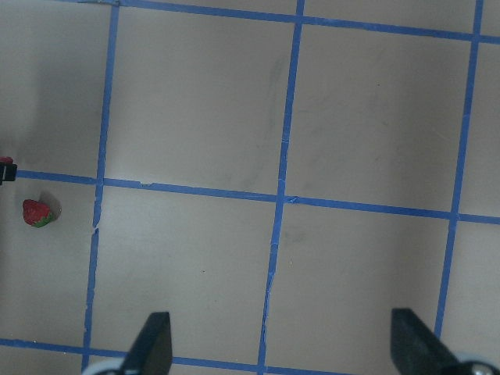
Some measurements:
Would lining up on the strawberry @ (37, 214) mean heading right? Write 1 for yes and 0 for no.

0

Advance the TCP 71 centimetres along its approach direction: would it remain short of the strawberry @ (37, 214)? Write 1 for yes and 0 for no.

0

